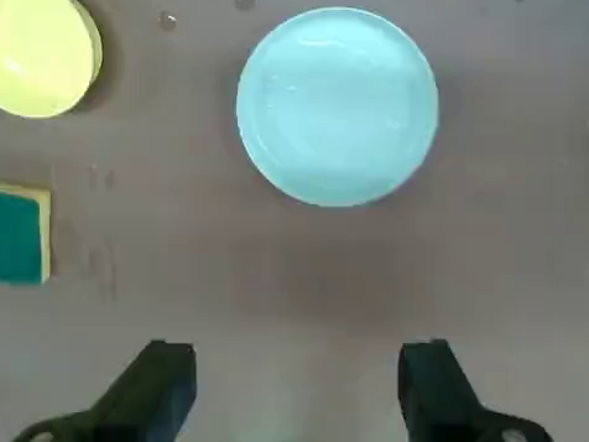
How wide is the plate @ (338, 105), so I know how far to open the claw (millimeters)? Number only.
186
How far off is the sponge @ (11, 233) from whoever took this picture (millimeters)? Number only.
494
